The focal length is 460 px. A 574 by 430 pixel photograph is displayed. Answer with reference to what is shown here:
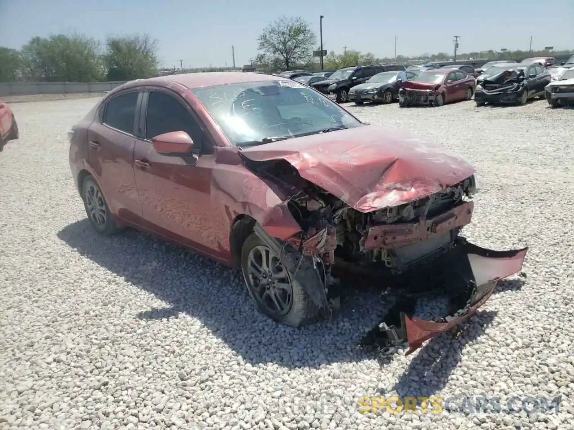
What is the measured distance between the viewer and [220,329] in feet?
11.7

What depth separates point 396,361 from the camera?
3055 millimetres

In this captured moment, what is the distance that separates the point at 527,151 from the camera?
9.31m

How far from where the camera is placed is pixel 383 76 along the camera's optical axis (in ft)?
74.9

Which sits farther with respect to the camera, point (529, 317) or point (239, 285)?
point (239, 285)

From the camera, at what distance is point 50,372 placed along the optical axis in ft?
10.4

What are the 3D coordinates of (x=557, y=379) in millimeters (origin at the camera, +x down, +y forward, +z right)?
(991, 2787, 1631)

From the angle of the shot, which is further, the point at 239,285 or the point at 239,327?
the point at 239,285

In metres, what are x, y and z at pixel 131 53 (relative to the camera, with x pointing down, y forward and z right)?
(-18.18, 51.84, -17.42)

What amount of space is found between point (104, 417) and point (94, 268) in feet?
7.98

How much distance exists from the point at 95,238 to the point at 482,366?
4.62 meters

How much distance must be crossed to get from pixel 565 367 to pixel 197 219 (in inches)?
113

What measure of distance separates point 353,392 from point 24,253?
4402 millimetres

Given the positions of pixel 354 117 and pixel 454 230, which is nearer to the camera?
pixel 454 230

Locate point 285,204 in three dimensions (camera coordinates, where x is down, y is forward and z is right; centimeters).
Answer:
(-7, 309, -1)

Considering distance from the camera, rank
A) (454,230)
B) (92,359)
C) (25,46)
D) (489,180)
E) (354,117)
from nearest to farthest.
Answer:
1. (92,359)
2. (454,230)
3. (354,117)
4. (489,180)
5. (25,46)

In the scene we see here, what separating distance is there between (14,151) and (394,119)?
469 inches

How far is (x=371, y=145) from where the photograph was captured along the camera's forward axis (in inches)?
138

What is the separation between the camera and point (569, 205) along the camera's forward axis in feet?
19.1

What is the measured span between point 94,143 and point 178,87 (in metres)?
1.56

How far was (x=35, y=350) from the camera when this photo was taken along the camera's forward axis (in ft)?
11.3

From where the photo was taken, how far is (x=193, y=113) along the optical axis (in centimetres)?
401

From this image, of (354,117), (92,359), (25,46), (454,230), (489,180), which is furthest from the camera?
(25,46)
